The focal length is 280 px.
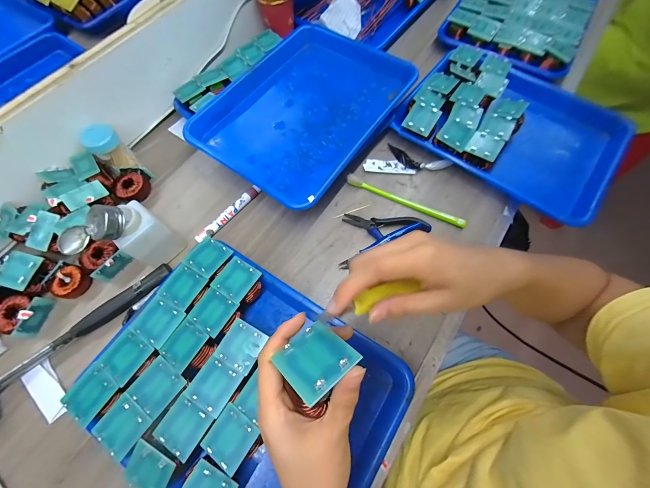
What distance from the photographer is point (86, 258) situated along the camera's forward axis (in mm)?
387

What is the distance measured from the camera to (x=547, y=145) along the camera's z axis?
514mm

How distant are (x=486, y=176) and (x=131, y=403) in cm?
53.6

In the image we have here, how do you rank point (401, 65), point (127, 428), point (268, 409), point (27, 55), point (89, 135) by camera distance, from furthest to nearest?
point (27, 55) → point (401, 65) → point (89, 135) → point (127, 428) → point (268, 409)

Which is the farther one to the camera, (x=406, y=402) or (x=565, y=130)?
(x=565, y=130)

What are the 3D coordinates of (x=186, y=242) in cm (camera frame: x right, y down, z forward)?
(-20.8, -0.2, 41.5)

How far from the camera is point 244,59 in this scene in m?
0.505

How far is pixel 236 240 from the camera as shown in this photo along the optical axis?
0.414 meters

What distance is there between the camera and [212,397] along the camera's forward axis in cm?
29.2

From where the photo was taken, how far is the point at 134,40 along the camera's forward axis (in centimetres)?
41.8

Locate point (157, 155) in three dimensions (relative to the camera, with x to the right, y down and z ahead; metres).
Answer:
(-0.291, -0.153, 0.482)

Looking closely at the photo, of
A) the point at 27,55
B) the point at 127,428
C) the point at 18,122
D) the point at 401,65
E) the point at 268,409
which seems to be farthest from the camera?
the point at 27,55

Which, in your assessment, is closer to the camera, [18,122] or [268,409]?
[268,409]

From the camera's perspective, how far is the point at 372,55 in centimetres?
49.3

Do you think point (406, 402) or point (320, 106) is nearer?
point (406, 402)

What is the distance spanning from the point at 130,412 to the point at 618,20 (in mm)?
1532

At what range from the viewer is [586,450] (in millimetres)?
197

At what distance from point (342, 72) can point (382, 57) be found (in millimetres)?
72

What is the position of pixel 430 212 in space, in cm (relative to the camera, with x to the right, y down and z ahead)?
(16.0, -4.8, 41.9)

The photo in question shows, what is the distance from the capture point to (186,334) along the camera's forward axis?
32.1 centimetres

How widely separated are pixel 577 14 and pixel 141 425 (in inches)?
38.58

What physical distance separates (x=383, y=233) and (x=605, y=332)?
0.812ft

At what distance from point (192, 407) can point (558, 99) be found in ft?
2.437
